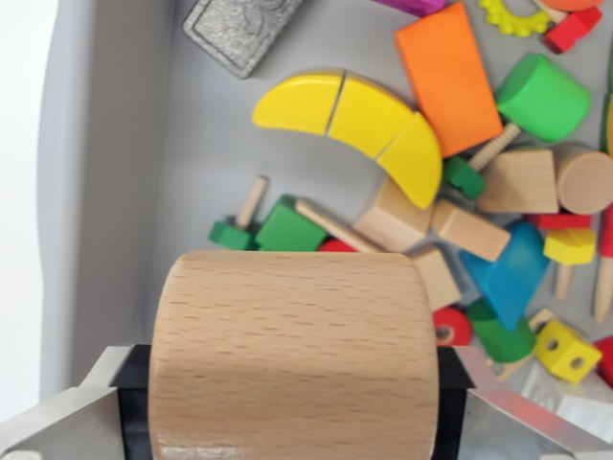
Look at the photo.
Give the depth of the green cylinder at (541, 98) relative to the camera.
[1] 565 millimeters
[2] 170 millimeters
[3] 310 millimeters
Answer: 3
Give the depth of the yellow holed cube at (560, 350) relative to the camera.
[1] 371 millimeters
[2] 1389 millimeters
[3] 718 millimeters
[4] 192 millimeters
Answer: 1
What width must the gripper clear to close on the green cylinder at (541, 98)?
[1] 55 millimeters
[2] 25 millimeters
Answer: 1
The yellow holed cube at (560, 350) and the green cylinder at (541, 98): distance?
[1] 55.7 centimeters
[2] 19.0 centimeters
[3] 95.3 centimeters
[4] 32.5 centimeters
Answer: 2
